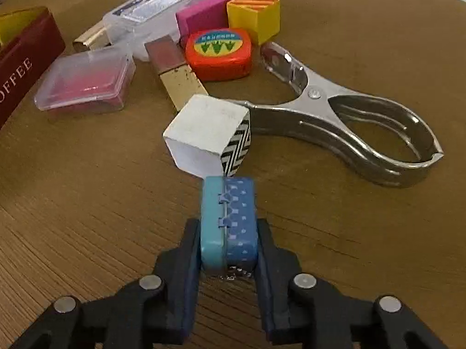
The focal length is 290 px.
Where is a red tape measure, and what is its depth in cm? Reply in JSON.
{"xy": [219, 53], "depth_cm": 17.6}
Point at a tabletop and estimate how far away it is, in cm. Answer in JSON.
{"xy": [413, 235], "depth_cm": 11.5}
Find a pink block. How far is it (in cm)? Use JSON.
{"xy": [208, 16], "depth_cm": 20.2}
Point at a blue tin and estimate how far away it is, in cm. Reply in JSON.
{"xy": [228, 223], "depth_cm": 9.5}
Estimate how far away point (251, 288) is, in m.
0.112
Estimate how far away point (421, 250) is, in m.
0.110
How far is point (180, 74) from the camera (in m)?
0.159
